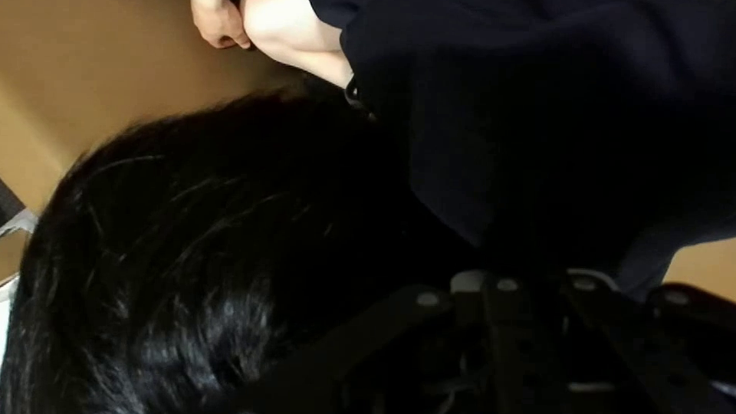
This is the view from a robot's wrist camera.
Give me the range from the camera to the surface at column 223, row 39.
Estimated at 82.4 cm.

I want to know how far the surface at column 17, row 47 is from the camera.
I'd say 76.5 cm.

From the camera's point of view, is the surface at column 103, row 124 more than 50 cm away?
Yes.

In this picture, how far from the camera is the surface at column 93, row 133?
It's about 76.9 cm away.

